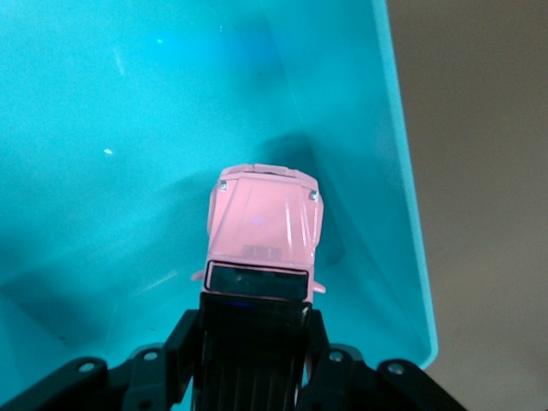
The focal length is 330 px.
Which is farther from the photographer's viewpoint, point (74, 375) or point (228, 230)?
point (228, 230)

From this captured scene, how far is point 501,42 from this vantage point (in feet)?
0.721

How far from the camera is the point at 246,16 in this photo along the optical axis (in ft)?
0.573

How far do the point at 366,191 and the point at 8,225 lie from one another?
0.668 feet

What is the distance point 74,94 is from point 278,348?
16.0 centimetres

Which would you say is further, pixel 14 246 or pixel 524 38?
pixel 524 38

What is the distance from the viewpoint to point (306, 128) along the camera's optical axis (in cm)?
20.8

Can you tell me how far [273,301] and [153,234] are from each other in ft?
0.386

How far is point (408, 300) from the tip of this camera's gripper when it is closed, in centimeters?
8.7

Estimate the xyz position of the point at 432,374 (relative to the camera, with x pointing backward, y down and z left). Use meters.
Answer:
(-0.399, 0.204, -0.191)

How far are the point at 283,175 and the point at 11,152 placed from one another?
0.480 ft

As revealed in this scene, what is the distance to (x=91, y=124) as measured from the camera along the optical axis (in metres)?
0.178

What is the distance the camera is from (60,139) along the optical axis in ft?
0.582

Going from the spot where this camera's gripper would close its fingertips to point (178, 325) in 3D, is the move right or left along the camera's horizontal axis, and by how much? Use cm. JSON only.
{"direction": "left", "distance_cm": 3.1}

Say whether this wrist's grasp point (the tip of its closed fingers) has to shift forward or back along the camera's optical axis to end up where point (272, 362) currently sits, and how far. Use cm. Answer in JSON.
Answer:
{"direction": "back", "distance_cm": 3.0}

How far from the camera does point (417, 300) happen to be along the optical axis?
0.570 ft

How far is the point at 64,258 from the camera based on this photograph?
8.20 inches

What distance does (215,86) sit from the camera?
0.186m

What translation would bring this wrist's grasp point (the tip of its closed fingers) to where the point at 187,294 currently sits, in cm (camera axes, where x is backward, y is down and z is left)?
(-8.3, 0.5, 5.5)

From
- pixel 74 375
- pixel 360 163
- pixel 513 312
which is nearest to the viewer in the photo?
pixel 74 375

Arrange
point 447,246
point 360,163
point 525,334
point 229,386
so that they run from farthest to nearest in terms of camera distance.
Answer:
point 525,334, point 447,246, point 360,163, point 229,386

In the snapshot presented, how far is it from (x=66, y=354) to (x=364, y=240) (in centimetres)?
22.5

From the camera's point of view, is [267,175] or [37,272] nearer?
[267,175]

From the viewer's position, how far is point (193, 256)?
0.765 ft

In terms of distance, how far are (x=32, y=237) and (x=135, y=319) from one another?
91 millimetres

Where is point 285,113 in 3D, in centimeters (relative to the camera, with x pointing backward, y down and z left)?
(-20.4, -5.8, -0.6)

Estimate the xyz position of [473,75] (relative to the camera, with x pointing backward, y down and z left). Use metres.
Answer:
(-0.226, -0.090, -0.136)
